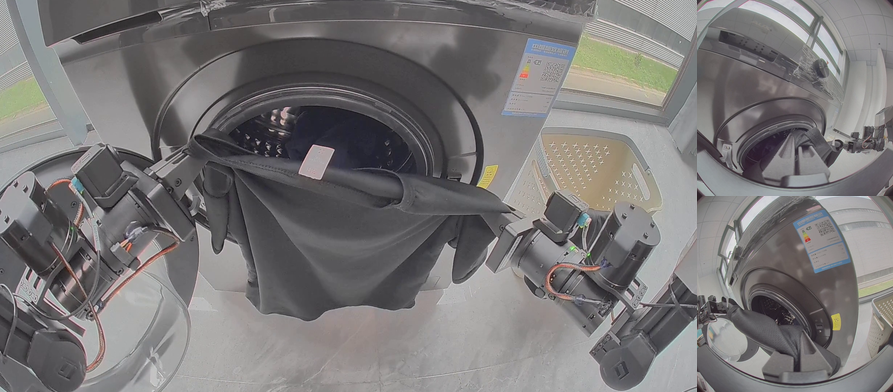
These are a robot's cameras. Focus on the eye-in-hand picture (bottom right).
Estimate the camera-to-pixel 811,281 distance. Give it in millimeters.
123
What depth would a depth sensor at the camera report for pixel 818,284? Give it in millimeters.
120
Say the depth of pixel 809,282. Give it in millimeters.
125
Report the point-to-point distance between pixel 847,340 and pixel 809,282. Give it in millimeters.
208
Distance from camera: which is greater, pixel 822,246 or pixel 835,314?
pixel 835,314
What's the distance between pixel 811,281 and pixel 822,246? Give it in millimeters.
66
